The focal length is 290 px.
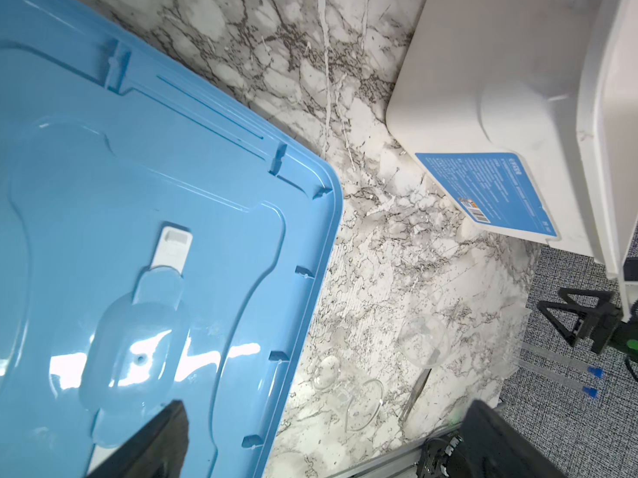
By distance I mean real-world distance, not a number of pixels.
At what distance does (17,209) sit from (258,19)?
0.590 ft

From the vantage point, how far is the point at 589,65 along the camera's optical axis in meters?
0.150

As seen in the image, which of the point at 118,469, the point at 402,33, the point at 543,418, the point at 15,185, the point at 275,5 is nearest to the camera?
the point at 118,469

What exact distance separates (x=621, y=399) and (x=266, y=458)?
78.3cm

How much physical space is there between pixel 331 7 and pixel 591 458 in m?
0.933

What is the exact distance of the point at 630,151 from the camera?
1.207 feet

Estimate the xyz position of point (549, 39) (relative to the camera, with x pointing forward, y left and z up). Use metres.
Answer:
(0.179, -0.140, 0.113)

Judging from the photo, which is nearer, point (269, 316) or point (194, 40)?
point (194, 40)

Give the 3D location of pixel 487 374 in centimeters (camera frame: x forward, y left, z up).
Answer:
(61.1, -36.7, -27.7)

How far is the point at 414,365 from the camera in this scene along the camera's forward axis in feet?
1.368

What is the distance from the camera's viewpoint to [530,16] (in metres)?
0.194

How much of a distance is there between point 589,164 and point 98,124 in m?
0.291

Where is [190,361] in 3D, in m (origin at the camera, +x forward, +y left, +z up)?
(0.211, 0.094, -0.085)

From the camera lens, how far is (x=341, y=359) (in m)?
0.319

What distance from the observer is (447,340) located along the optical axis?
18.43 inches

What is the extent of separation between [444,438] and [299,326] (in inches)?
17.49

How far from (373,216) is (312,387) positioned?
181 mm

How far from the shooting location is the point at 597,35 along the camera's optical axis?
14.9cm

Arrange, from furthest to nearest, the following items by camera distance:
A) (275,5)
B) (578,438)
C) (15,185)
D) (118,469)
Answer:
(578,438)
(275,5)
(15,185)
(118,469)

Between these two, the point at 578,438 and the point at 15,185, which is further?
the point at 578,438

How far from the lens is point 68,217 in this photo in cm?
16.0

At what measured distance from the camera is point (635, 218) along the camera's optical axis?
13.55 inches

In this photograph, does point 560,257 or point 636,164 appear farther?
point 560,257
